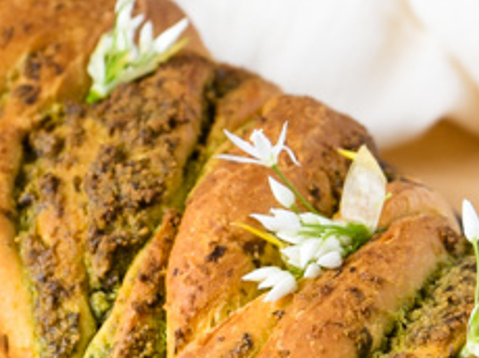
Operator: In this picture, how far from the camera is the white wild garlic flower near (303, 217)? Use a full sentence.
Robot: Relative to the camera, the white wild garlic flower near (303, 217) sits at a depth of 0.747 meters.
Operator: In this picture, how far from the camera is the point at (36, 71)? Use a full sentence.
Robot: Relative to the camera, the point at (36, 71) sits at a depth of 0.850 meters.
Operator: In this picture, how far from the camera is the point at (328, 315)? Use a full sentence.
Robot: Relative to the camera, the point at (328, 315) sits at a depth of 0.724 meters.
Operator: In this picture, how far from the camera is the point at (477, 11)? Use a full sentence.
Robot: Relative to the camera, the point at (477, 11) sits at a depth of 0.990 meters.
Operator: In this picture, how far from the camera is the point at (103, 65)? Use a full sentence.
Robot: Relative to the camera, the point at (103, 65) sits at a depth of 0.844 meters.
Operator: Determine the distance from the point at (36, 71) to the white wild garlic flower near (303, 217). Use a full sentence.
Robot: Going straight from the point at (36, 71) to the white wild garlic flower near (303, 217) covers 0.146 meters.
